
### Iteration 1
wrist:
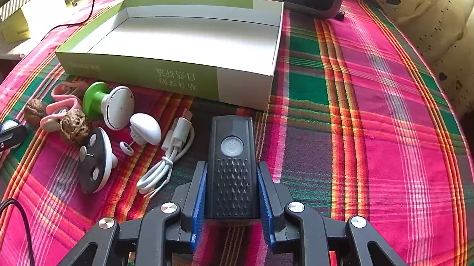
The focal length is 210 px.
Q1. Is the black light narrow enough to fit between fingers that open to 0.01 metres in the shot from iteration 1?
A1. nope

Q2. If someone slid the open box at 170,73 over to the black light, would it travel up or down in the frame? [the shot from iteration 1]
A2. down


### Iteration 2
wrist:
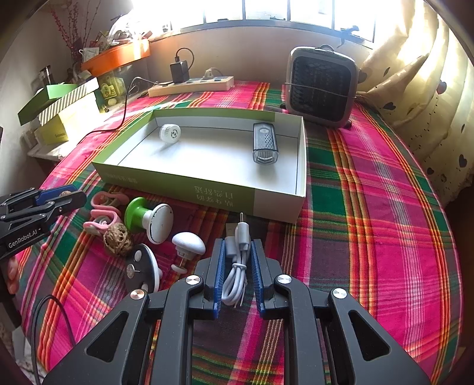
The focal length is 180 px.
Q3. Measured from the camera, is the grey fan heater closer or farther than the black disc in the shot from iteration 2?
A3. farther

